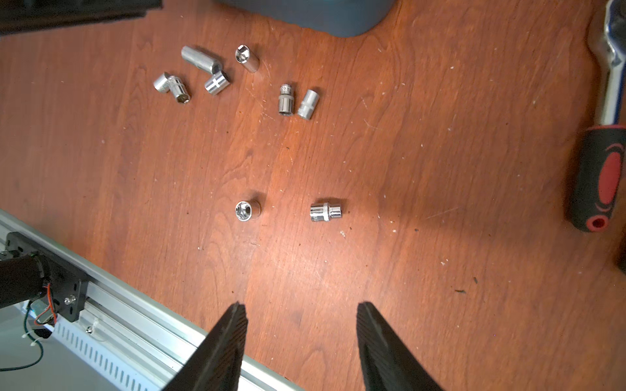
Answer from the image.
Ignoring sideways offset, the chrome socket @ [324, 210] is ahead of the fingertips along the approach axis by 11.0 cm.
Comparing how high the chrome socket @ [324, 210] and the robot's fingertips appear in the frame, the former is higher.
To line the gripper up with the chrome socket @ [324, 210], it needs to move 1.7 cm right.
